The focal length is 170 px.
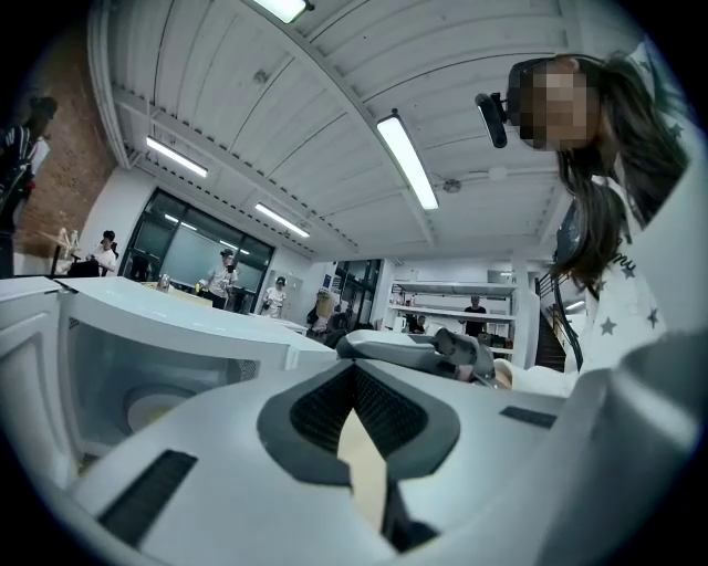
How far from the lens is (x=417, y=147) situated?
1.499m

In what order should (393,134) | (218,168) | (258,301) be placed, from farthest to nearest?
(258,301) > (218,168) > (393,134)

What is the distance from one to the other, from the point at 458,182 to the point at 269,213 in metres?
2.987

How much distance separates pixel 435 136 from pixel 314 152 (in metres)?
1.452

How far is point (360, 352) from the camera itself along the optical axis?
0.142 meters

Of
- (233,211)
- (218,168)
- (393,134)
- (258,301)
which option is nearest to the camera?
(393,134)

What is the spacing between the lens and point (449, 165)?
62.10 inches

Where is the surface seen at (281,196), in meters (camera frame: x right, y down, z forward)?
(-1.301, -1.527, 2.679)

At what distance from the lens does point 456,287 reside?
8.512 feet

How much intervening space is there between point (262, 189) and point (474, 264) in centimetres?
476.0

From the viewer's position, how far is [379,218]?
2955 mm

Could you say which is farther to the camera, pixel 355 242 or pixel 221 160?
pixel 355 242

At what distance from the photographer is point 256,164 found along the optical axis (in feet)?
6.822

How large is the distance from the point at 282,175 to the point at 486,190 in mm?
2995

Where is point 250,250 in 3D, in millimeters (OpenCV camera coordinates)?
(-2703, -799, 3929)

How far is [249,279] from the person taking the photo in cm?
391.5

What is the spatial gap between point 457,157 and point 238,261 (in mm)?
4760

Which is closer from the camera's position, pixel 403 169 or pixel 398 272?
pixel 403 169

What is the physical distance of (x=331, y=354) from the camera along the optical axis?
32.6cm

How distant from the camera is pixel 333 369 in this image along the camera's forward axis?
0.298 feet

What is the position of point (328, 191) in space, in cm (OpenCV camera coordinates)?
(-42.9, -147.7, 255.3)

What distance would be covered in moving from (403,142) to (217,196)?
3.951 meters

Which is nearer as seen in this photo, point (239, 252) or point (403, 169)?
point (403, 169)
